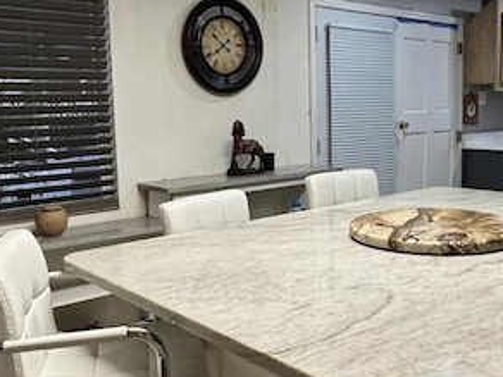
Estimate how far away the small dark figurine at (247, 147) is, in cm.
355.1
